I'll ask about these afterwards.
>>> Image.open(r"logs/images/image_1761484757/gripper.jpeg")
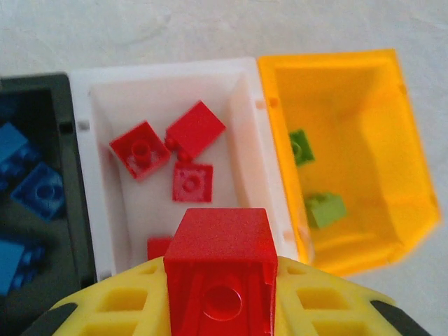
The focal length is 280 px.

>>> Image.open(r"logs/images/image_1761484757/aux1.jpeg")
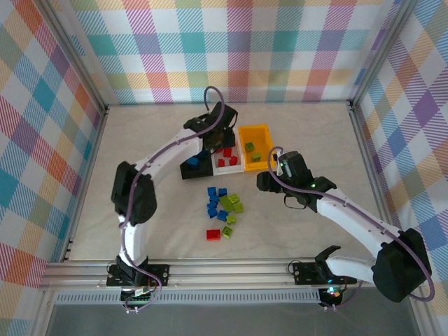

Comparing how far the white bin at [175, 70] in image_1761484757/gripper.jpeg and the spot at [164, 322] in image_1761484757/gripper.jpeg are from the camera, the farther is the white bin at [175, 70] in image_1761484757/gripper.jpeg.
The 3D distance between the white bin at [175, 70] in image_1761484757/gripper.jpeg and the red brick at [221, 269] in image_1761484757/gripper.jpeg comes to 141 millimetres.
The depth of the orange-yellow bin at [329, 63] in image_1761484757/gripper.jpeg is 203 millimetres.
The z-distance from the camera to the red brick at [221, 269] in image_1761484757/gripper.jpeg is 72 millimetres.
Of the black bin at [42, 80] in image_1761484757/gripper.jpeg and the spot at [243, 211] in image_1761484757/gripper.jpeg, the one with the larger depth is the black bin at [42, 80] in image_1761484757/gripper.jpeg.
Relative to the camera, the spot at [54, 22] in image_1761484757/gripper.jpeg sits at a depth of 240 millimetres.
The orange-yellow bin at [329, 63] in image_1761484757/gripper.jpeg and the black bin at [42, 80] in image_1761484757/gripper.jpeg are 192 millimetres apart.
